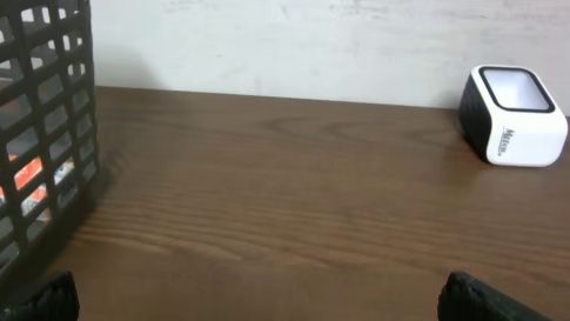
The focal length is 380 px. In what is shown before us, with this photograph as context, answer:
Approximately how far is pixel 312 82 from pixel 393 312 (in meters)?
0.38

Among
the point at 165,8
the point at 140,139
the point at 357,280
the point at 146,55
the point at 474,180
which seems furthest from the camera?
the point at 146,55

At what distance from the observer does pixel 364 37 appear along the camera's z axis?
0.56 m

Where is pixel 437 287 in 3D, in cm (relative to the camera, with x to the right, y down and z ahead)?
(12.1, 10.1, 31.4)

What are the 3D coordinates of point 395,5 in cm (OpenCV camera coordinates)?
(15.1, -21.3, 53.2)

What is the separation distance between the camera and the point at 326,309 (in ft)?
0.94

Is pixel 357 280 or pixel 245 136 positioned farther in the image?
pixel 245 136

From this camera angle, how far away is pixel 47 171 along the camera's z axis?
282 mm

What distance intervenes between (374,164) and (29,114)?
1.171 ft

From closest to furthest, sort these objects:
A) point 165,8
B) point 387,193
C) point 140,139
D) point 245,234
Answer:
point 245,234
point 387,193
point 140,139
point 165,8

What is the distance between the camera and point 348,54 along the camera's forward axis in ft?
1.87

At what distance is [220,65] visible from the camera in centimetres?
57.7

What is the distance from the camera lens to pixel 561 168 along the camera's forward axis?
48.2cm

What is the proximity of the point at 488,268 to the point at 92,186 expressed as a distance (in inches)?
15.22

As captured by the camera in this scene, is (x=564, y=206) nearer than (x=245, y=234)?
No

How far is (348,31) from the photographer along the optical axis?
1.808 ft

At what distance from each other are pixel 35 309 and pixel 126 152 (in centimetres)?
40.1

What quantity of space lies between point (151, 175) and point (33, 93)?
7.22 inches

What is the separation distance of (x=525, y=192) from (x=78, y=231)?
1.525ft

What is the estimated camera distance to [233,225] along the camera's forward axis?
1.176 feet

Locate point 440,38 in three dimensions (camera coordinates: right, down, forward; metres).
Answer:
(0.220, -0.174, 0.556)

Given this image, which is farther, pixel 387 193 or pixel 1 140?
pixel 387 193

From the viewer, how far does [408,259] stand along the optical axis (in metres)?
0.34
